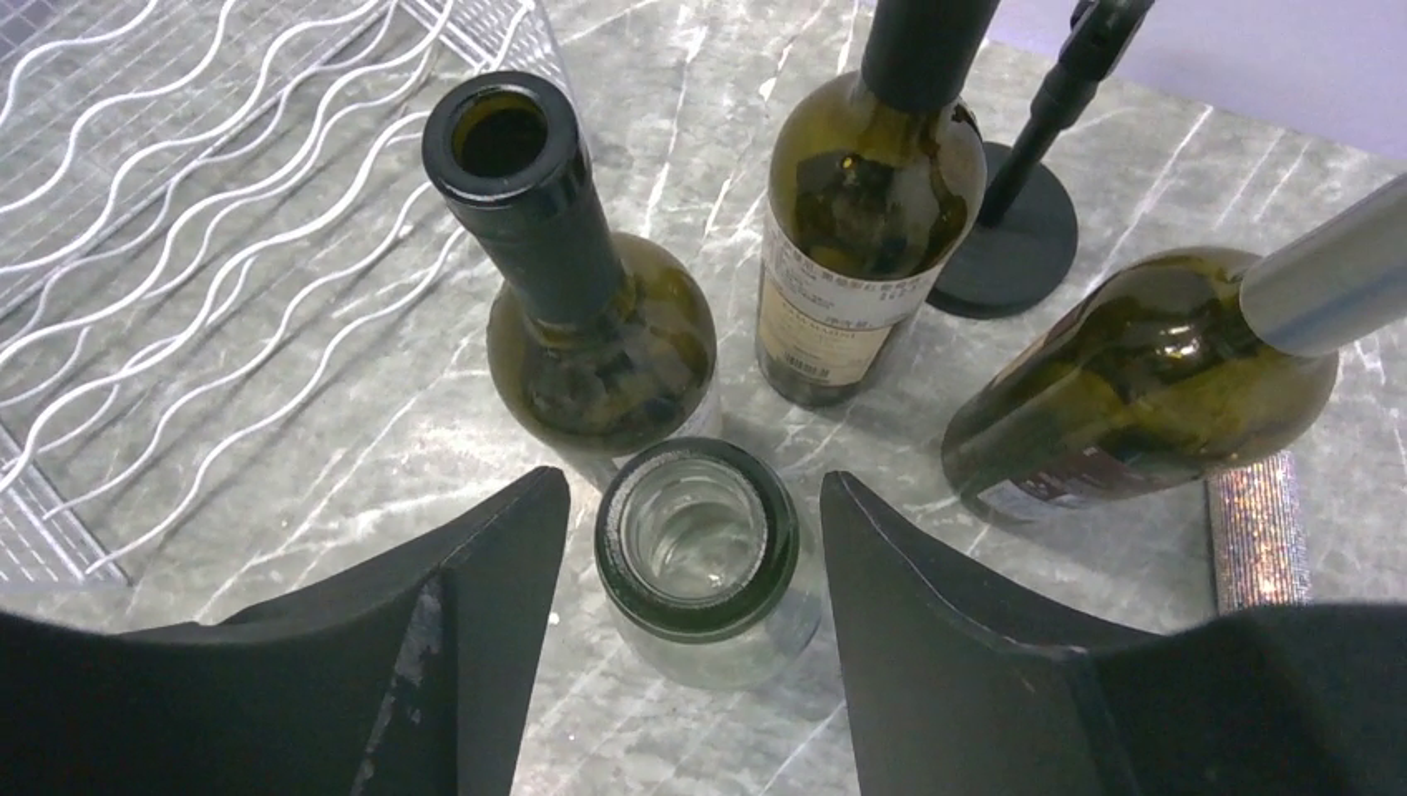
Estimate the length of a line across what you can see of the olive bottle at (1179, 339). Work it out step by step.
Real size ≈ 7.3 cm
Edges: (1152, 255), (1222, 471)
Size in pixels = √((1222 - 1152)² + (471 - 255)²) = 227 px
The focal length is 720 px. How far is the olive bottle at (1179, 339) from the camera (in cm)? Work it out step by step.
Depth = focal length · real size / size in pixels = 720 · 7.3 / 227 = 23.2 cm
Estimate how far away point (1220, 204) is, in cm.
44.7
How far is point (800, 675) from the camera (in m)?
0.38
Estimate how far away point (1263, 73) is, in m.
0.44
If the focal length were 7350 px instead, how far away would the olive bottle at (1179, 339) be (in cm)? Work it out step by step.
Depth = focal length · real size / size in pixels = 7350 · 7.3 / 227 = 236.4 cm
